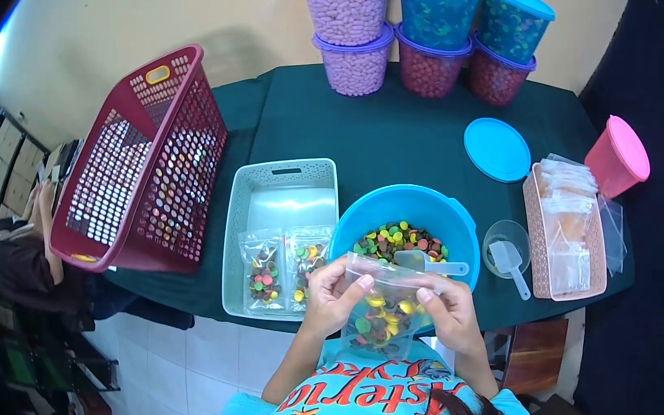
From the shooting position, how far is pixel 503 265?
0.416 metres

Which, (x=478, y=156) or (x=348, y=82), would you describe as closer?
(x=478, y=156)

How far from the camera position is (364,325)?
0.271m

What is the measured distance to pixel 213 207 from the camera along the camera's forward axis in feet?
1.986

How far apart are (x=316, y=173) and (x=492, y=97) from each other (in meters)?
0.556

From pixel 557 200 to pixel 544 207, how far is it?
52 millimetres

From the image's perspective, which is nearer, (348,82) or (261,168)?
(261,168)

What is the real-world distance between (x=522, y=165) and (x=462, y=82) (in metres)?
0.304

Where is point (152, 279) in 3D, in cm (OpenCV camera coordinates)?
(-47.8, 18.8, 51.7)

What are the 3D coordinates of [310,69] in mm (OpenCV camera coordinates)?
(-75, -457, 738)

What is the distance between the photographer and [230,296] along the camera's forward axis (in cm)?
44.6

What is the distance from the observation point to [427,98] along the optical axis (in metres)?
0.633

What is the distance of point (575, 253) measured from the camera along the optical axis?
0.383m

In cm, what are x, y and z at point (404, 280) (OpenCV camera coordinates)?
(7.0, 7.2, 23.0)

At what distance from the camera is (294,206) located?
0.557 m

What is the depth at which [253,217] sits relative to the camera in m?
0.569

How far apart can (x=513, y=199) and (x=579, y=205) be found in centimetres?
18.8

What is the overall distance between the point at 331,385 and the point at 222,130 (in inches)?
26.97

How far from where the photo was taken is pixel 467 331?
0.200 metres

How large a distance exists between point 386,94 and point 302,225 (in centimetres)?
44.4
